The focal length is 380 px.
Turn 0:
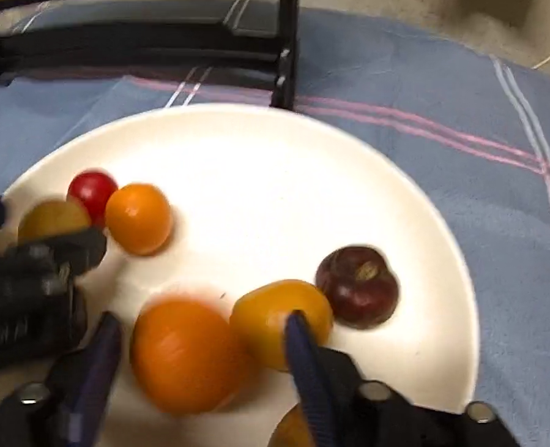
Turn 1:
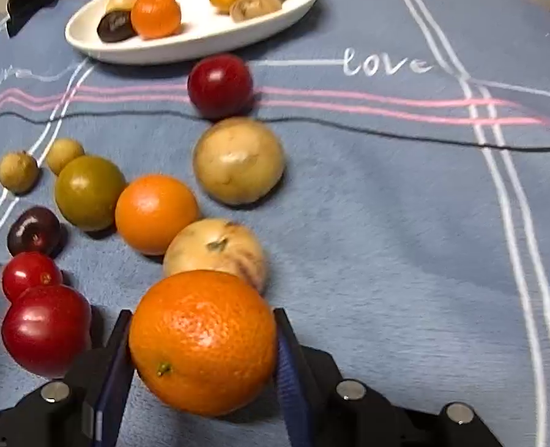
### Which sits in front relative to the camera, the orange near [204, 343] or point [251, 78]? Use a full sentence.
Measured from the camera, the closer of the orange near [204, 343] and point [251, 78] is the orange near [204, 343].

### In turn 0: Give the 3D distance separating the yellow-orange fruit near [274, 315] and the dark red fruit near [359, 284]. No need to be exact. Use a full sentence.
The yellow-orange fruit near [274, 315] and the dark red fruit near [359, 284] sit about 4 cm from each other.

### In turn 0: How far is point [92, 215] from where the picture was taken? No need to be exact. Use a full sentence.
The scene depth at point [92, 215] is 18 cm.

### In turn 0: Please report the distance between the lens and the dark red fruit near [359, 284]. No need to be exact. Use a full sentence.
The distance from the camera to the dark red fruit near [359, 284] comes out to 16 cm.

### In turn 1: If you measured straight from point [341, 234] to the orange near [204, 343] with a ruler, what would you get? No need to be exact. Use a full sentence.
Measured point to point, point [341, 234] and the orange near [204, 343] are 10 cm apart.

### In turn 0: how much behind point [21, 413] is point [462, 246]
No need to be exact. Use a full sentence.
Seen from the camera, point [462, 246] lies further off than point [21, 413] by about 15 cm.

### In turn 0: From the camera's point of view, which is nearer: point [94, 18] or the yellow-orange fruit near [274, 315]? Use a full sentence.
The nearer to the camera, of point [94, 18] and the yellow-orange fruit near [274, 315], is the yellow-orange fruit near [274, 315].

